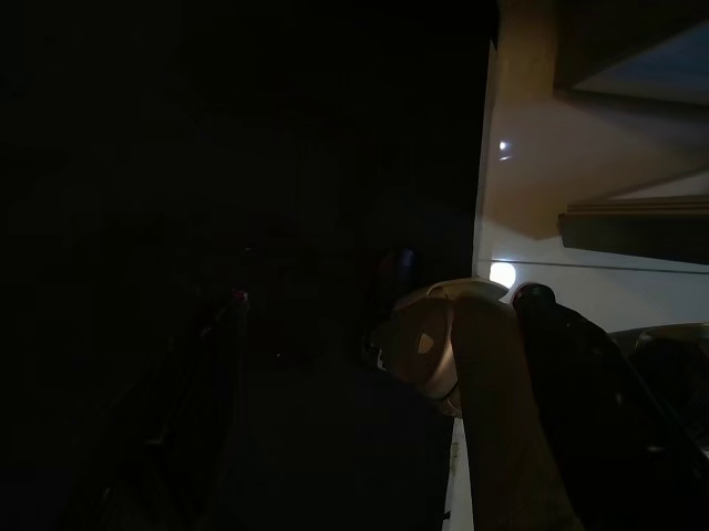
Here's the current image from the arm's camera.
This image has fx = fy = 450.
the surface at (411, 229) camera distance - 65.7 cm.
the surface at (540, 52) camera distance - 65.7 cm.
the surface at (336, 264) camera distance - 64.6 cm.
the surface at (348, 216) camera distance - 64.1 cm.
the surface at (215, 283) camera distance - 62.6 cm.
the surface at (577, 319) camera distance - 8.8 cm.
